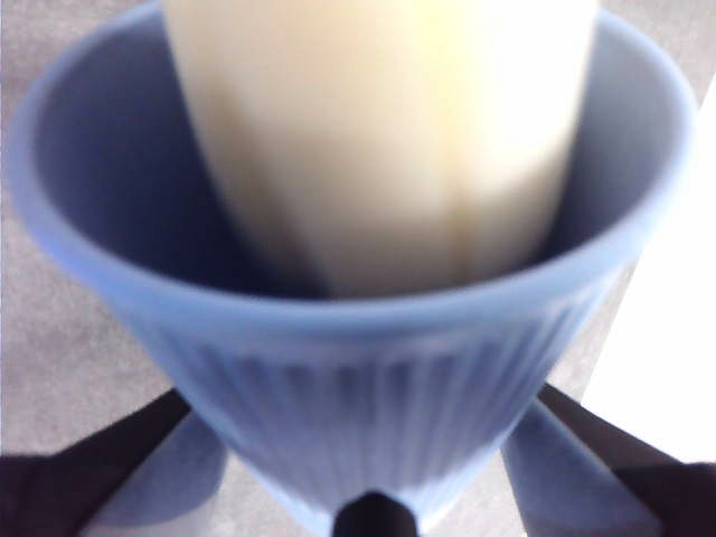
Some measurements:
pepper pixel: No pepper in view
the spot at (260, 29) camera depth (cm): 8.6
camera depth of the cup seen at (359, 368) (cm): 5.3
